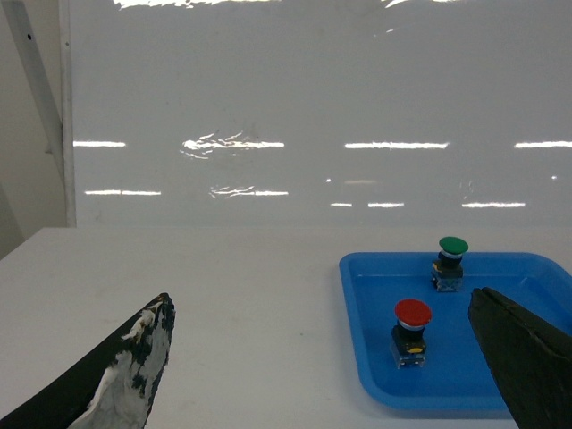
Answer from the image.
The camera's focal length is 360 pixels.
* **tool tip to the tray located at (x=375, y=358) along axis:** 20 cm.
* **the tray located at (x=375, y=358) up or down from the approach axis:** Down.
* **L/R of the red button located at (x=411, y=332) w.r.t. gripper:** Right.
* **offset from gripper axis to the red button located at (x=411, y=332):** Right 12 cm and down 22 cm.
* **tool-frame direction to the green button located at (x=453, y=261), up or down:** Down.
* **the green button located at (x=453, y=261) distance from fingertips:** 44 cm.
